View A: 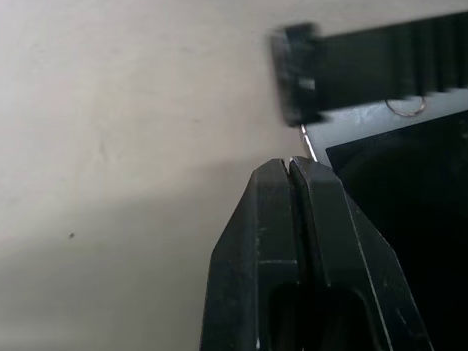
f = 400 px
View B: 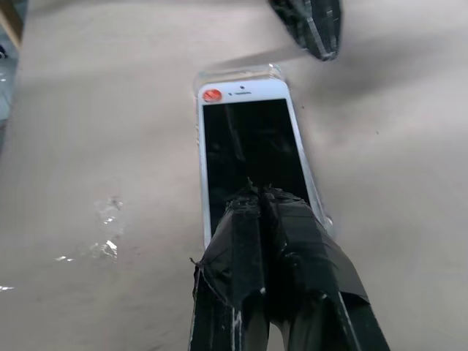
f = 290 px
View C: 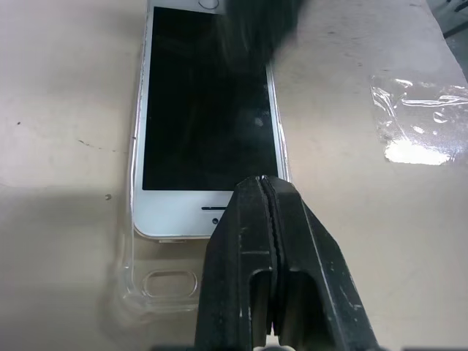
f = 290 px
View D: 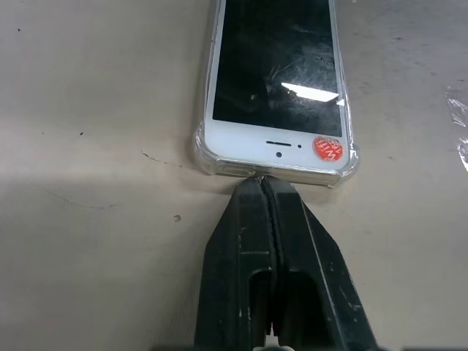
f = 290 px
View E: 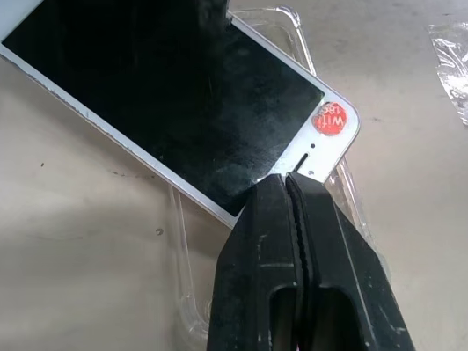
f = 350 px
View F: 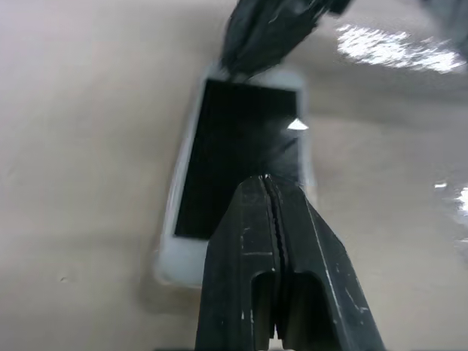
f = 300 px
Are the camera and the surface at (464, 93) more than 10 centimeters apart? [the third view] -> Yep.
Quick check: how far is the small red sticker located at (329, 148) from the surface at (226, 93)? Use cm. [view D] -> 4.4
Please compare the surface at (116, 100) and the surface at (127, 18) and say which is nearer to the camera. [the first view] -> surface at (116, 100)
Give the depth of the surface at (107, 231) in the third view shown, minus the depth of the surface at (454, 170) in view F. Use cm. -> -5.8
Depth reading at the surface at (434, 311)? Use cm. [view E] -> 9.8
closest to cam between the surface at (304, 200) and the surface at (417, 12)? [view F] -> surface at (304, 200)
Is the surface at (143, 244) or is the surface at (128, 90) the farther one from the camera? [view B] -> surface at (128, 90)
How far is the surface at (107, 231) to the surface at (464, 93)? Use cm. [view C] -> 19.6
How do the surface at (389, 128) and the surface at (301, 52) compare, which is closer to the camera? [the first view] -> surface at (301, 52)
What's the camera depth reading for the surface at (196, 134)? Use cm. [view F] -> 15.0
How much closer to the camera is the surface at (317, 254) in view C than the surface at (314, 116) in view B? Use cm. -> 11.6
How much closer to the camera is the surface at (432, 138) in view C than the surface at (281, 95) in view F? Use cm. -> 2.9
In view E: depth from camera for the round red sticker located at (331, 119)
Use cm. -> 11.3
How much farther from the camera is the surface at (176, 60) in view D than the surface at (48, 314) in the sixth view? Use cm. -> 2.1
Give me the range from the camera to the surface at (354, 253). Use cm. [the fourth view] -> 9.7
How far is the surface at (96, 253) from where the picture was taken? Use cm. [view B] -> 14.5
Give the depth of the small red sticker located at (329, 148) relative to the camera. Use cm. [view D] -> 10.7
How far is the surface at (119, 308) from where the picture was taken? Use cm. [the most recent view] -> 10.4
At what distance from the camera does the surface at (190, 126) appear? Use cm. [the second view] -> 17.6
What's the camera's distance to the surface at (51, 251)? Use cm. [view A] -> 11.1
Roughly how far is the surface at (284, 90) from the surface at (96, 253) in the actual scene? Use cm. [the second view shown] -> 14.2
